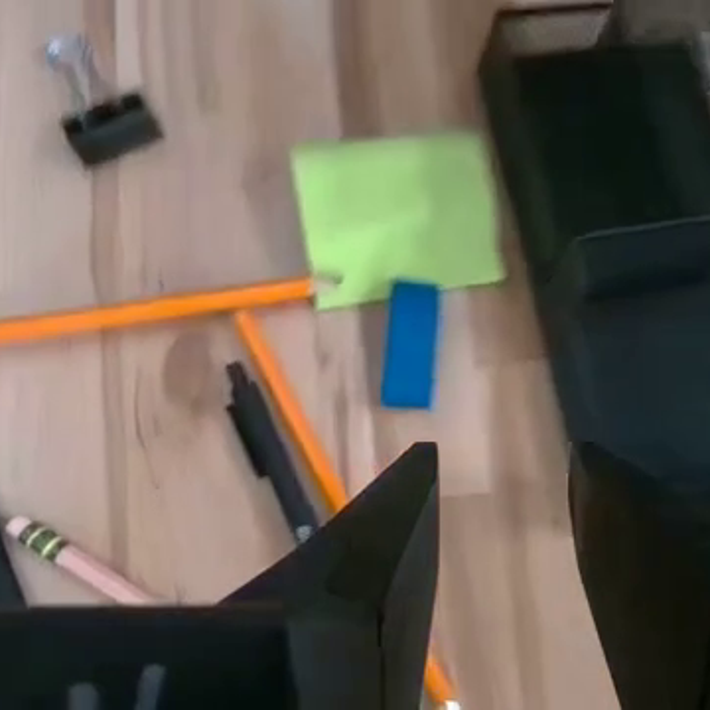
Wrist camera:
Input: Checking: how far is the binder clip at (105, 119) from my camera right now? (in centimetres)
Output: 24 cm
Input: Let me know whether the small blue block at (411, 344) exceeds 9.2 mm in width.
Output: yep
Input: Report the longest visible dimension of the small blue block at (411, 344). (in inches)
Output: 2 in
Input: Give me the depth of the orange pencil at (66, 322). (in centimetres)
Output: 22 cm
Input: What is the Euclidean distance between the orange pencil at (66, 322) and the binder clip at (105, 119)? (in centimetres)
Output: 8 cm
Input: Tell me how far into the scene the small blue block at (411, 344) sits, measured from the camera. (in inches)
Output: 10 in
